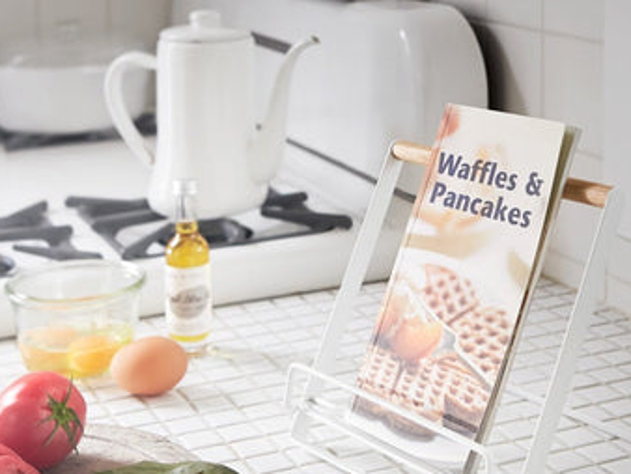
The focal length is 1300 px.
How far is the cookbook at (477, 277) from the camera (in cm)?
102.2
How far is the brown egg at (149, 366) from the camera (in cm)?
123.2
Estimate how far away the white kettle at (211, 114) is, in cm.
157.9
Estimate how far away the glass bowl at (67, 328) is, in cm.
129.0
